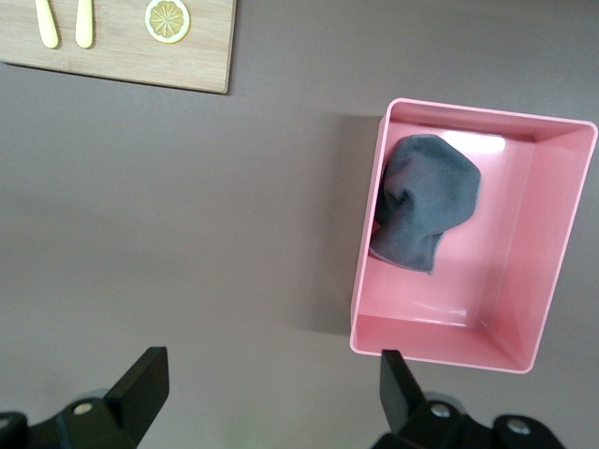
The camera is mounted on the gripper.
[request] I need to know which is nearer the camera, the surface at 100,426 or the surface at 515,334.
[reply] Pretty sure it's the surface at 100,426.
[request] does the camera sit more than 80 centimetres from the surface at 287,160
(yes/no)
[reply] no
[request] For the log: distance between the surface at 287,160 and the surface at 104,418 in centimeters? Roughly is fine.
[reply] The distance is about 45 centimetres.
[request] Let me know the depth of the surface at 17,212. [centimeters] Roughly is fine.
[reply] 56 centimetres, roughly.
